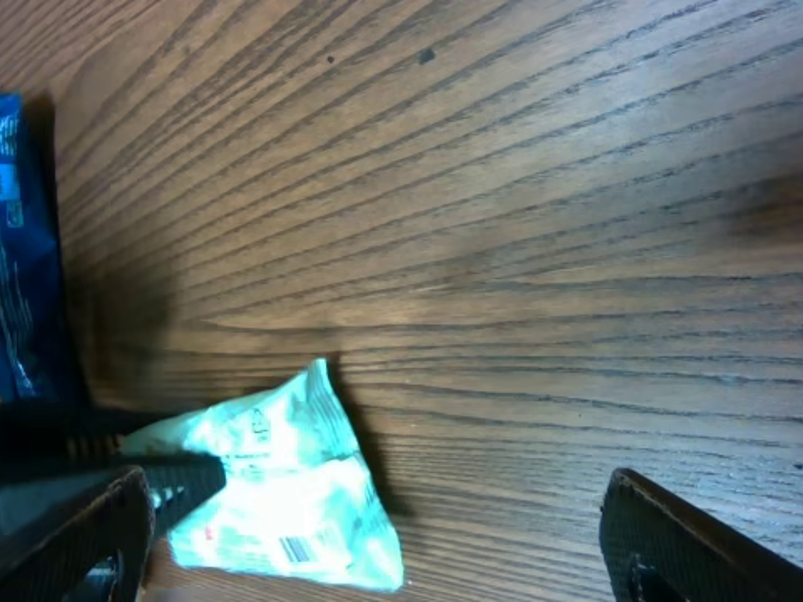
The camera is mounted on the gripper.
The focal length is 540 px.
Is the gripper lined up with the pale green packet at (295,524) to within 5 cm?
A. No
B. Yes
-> A.
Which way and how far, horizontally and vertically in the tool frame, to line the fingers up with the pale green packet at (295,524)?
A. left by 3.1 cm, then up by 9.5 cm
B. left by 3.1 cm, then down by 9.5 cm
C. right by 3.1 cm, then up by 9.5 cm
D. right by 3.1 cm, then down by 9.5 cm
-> B.
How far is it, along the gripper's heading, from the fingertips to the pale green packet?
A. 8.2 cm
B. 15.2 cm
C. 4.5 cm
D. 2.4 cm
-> A.
